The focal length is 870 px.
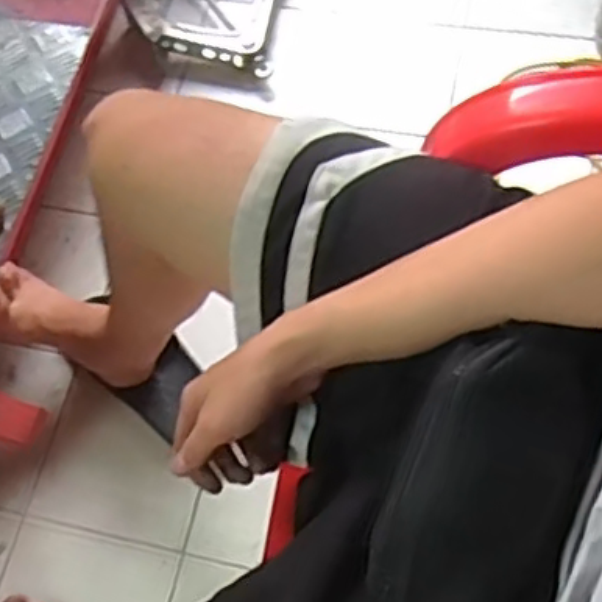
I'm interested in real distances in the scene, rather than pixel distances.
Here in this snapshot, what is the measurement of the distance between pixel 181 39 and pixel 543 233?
35.54 inches

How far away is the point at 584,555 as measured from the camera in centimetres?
42.2

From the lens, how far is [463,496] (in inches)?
17.14

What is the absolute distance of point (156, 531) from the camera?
1.005m

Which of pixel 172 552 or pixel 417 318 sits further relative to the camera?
pixel 172 552

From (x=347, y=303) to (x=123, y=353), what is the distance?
0.494 metres

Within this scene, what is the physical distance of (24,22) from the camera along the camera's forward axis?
1085 mm

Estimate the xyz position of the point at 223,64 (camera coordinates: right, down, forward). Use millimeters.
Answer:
(-110, -336, 1217)

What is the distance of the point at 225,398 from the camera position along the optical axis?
54.2cm

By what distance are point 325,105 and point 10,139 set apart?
436 millimetres

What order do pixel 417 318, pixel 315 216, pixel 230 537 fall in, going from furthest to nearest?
pixel 230 537, pixel 315 216, pixel 417 318

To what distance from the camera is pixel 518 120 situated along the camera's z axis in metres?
0.531

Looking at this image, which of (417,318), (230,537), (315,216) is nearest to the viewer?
(417,318)

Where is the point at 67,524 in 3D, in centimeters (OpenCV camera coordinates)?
(-26.9, 25.7, 102.2)

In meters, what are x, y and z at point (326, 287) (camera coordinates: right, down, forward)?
(0.016, -0.009, 0.534)

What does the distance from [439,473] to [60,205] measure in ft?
2.876

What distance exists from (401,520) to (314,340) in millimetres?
120

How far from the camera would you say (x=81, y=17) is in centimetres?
107.4

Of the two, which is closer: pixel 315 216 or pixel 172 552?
pixel 315 216

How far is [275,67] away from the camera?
3.983ft

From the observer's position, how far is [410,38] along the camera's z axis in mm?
1234

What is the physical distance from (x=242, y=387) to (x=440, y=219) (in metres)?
0.161
